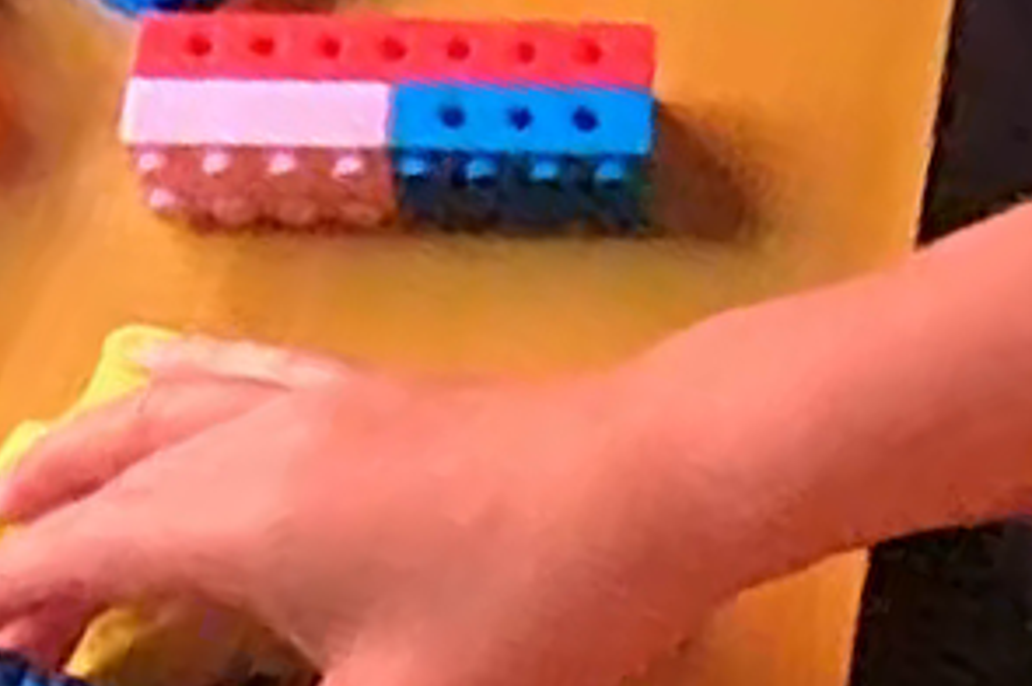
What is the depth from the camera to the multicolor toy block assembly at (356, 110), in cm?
55.6
